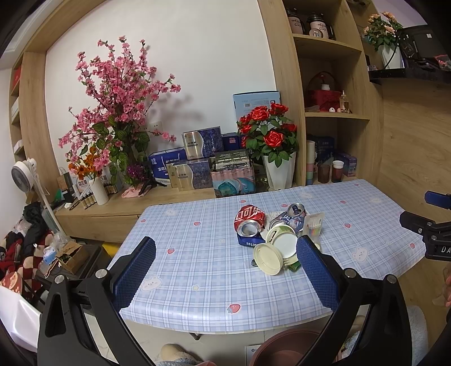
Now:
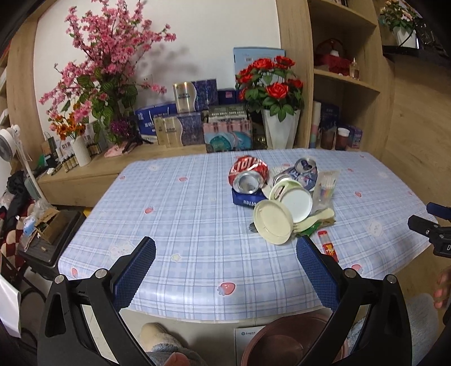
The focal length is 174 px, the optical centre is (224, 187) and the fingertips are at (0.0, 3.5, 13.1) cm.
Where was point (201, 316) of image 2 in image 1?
[215, 329]
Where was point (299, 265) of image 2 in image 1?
[289, 289]
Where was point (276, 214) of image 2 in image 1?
[270, 253]
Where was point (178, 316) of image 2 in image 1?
[198, 329]
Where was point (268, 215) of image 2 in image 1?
[265, 253]
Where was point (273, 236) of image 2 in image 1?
[269, 269]
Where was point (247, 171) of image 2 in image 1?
[248, 220]
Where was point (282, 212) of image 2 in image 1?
[274, 252]
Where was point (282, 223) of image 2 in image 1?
[275, 260]
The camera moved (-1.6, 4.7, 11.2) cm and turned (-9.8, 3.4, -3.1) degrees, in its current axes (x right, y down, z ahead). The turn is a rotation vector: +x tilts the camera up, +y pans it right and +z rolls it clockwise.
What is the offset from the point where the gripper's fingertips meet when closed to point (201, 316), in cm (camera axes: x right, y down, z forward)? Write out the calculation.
Same point in image 1: (215, 329)
Lens distortion: too large to triangulate
Depth ≈ 22.7 cm
Right of the camera ≈ -3.8 cm
Down from the camera ≈ 21.5 cm
From the fingertips = (right, down, depth) − fingertips = (-3.8, 21.5, 22.7) − (0.0, 3.5, 13.1) = (-3.8, 18.0, 9.6) cm
Between the fingers? no
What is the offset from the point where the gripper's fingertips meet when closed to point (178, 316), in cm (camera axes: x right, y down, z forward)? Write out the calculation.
Same point in image 1: (198, 329)
Lens distortion: too large to triangulate
Depth ≈ 22.8 cm
Right of the camera ≈ -7.7 cm
Down from the camera ≈ 22.0 cm
From the fingertips = (right, down, depth) − fingertips = (-7.7, 22.0, 22.8) − (0.0, 3.5, 13.1) = (-7.7, 18.5, 9.7) cm
Between the fingers? no
